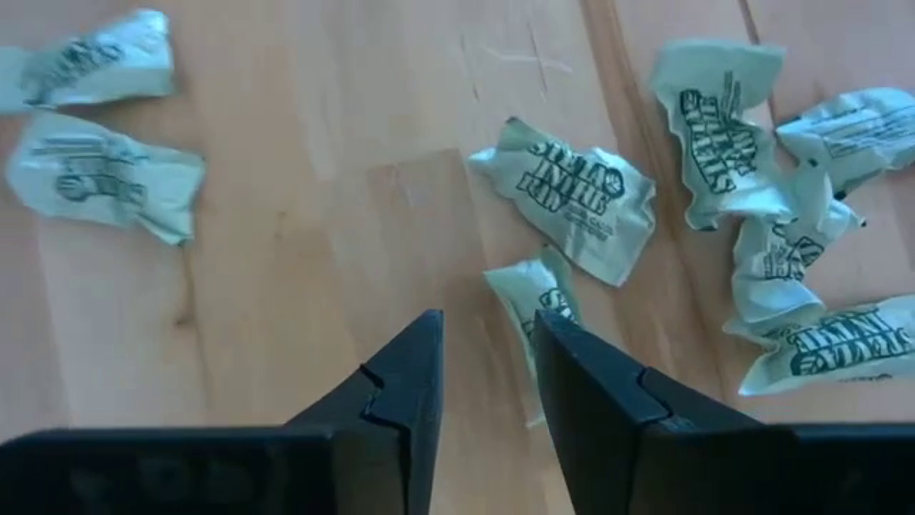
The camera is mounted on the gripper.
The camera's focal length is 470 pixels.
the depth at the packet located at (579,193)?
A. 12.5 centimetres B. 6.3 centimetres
A
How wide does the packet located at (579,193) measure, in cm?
2.7 centimetres
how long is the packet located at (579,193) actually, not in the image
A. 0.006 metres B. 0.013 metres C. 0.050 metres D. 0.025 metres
C
